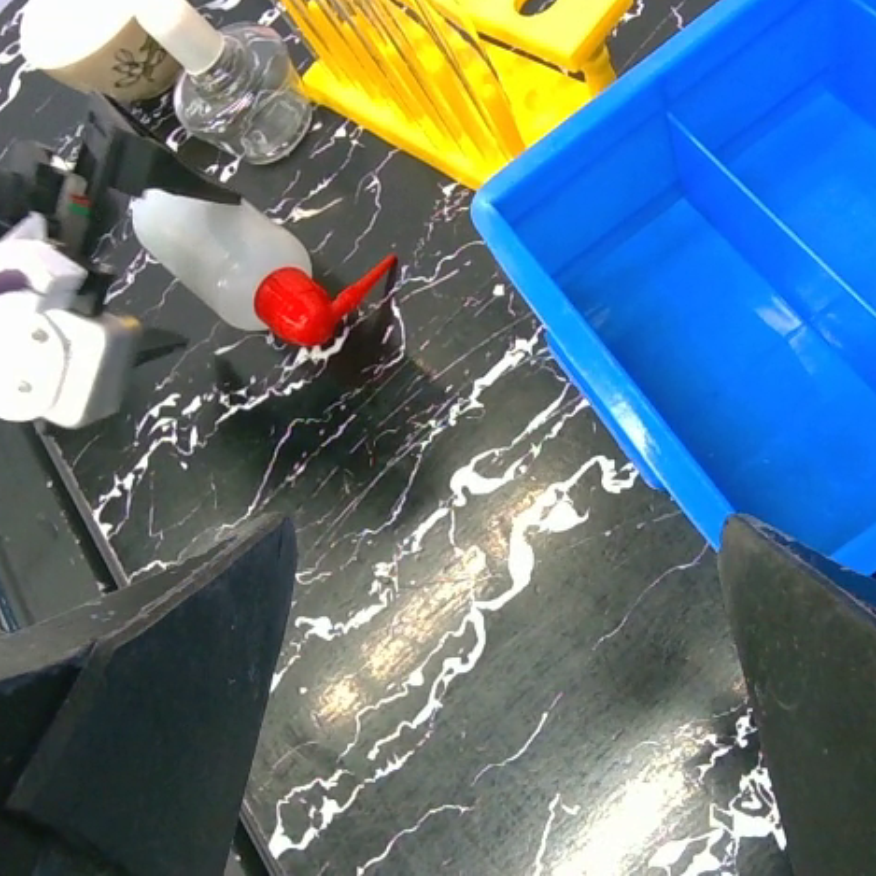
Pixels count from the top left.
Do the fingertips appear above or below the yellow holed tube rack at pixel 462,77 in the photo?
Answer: below
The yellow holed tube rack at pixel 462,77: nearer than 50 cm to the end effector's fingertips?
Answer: yep
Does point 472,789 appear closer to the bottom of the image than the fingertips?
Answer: yep
